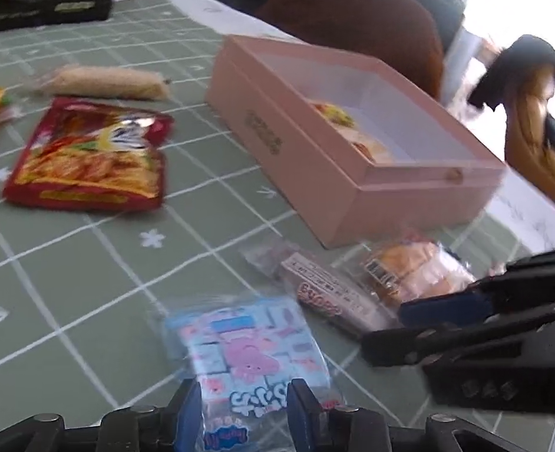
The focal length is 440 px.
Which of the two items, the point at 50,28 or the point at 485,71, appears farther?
the point at 485,71

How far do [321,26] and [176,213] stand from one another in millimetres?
976

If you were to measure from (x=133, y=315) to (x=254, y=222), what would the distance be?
10.8 cm

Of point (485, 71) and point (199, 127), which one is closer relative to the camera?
point (199, 127)

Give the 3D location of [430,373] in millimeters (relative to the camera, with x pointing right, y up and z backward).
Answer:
(54, -49, -140)

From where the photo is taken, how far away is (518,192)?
0.49m

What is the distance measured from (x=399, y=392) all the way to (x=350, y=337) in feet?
0.13

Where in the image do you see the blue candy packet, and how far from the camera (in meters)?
(250, 360), 0.170 meters

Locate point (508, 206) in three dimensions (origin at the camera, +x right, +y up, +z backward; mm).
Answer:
(268, 30, -463)

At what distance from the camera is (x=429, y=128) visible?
427 millimetres

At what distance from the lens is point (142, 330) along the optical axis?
0.20 metres

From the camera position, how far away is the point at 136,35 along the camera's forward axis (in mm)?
485

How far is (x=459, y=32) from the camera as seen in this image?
183.2 centimetres

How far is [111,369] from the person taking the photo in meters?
0.17

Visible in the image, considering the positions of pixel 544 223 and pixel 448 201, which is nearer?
pixel 448 201

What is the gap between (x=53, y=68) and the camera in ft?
1.19

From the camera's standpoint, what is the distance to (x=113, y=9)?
1.795 ft

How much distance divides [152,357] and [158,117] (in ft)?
0.66
